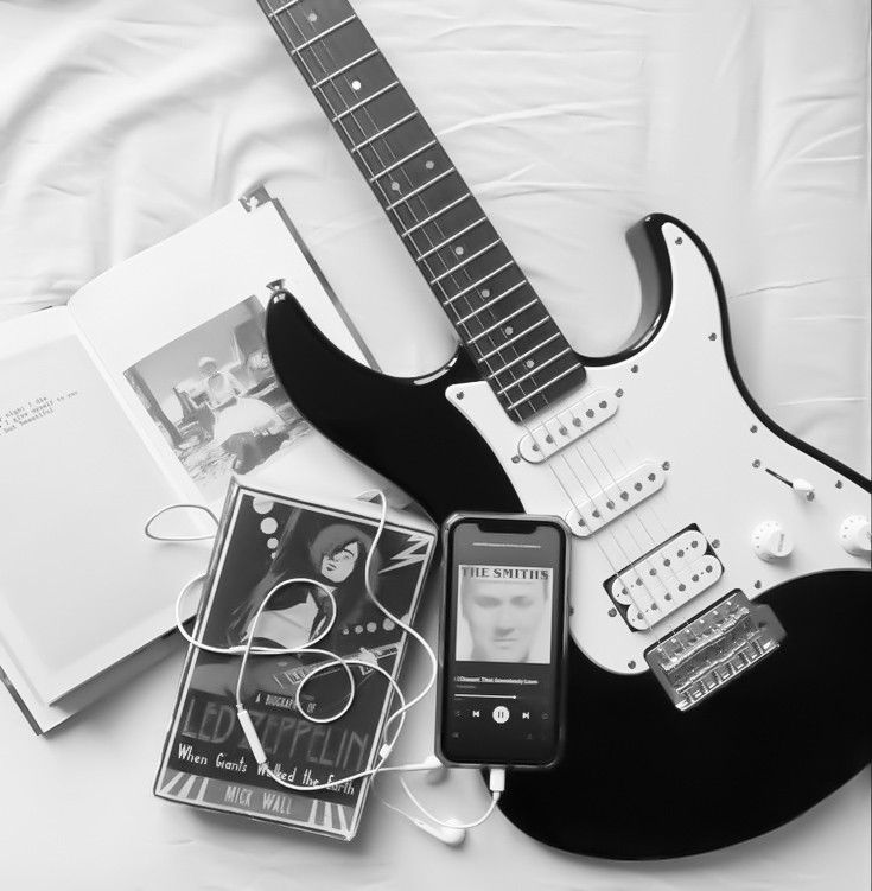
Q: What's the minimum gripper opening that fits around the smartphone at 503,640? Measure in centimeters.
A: 7.5 cm
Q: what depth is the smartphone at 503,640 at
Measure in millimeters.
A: 892 mm
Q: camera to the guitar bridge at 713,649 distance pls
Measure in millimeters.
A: 899 mm
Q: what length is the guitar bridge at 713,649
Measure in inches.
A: 3.2 in
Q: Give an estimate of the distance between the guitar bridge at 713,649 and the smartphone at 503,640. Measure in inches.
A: 5.1 in
